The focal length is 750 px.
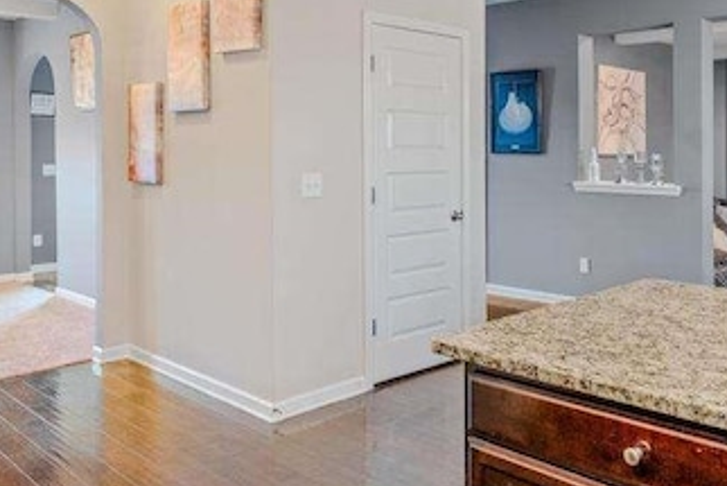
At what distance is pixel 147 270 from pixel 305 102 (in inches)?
65.5

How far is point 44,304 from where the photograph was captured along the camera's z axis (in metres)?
7.03

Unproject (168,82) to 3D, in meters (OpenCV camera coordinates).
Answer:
(-1.07, -0.91, 4.41)

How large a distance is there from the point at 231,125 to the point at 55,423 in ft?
5.42

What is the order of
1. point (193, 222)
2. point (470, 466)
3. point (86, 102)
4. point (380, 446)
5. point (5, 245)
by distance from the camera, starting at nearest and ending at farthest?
point (470, 466) < point (380, 446) < point (193, 222) < point (86, 102) < point (5, 245)

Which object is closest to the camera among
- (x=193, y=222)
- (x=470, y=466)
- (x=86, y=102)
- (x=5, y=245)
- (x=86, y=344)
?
(x=470, y=466)

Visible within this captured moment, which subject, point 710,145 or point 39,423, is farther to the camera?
point 710,145

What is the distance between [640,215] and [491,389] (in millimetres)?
4494

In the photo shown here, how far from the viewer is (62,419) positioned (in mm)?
4080

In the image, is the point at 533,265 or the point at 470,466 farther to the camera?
the point at 533,265

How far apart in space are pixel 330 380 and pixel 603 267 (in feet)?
9.31

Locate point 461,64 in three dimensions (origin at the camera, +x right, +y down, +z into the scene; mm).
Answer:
(606, -1097, 4483)

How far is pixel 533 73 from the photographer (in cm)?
628

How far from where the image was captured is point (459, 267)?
15.2 feet

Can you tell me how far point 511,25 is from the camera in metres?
6.51

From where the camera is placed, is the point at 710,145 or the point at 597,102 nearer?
the point at 710,145

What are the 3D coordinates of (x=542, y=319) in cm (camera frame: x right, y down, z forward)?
(43, 18, 174)

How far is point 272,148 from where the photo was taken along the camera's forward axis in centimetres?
372

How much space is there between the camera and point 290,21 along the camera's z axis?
371 cm

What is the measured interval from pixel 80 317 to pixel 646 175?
4883 mm

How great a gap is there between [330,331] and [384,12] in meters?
1.74

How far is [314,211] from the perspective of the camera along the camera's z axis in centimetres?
391

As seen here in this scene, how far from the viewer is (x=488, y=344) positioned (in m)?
1.56
